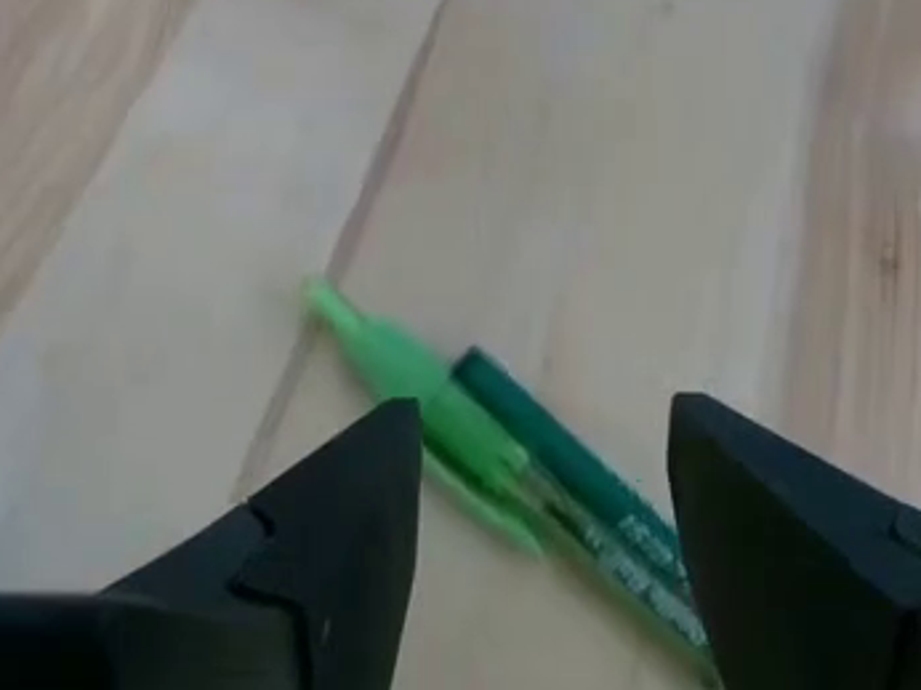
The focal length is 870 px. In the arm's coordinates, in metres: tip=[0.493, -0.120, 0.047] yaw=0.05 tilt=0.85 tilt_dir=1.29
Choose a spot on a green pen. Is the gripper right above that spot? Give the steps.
Green pen: pixel (499, 483)
Where the gripper would land: (446, 501)
Gap right in the image: about 0.008 m
Gap up in the image: about 0.003 m
Image right, in the arm's axes = (cos(yaw), sin(yaw)) = (cos(0.05), sin(0.05)) = (0.999, 0.050)
Image up, in the arm's axes = (-sin(yaw), cos(yaw)) = (-0.050, 0.999)
Move = gap right * image right + gap up * image up = 0.008 * (0.999, 0.050) + 0.003 * (-0.050, 0.999) = (0.008, 0.003) m
Goal = tip + move = (0.493, -0.120) + (0.008, 0.003) = (0.501, -0.117) m
Distance to move = sqrt(0.008^2 + 0.003^2) = 0.009 m
Lined up (within 0.02 m)? 0.009 < 0.02, so yes
